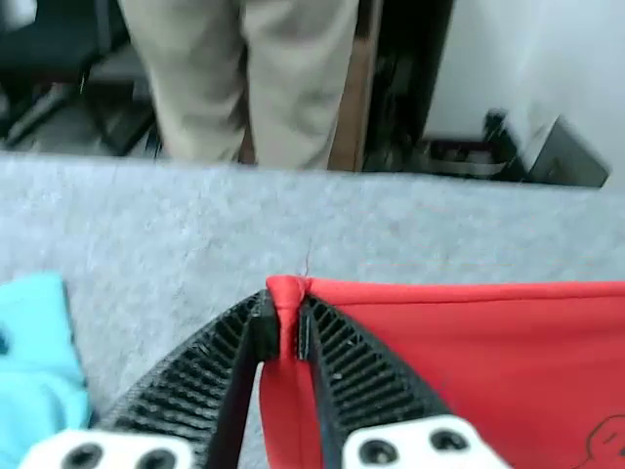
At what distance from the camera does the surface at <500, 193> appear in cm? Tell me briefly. 40.0 cm.
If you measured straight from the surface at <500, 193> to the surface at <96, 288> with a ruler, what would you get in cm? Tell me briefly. Estimated: 34.6 cm.
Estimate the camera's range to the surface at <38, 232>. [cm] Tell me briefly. That's 38.2 cm.
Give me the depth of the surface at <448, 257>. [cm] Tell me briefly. Close to 34.2 cm.
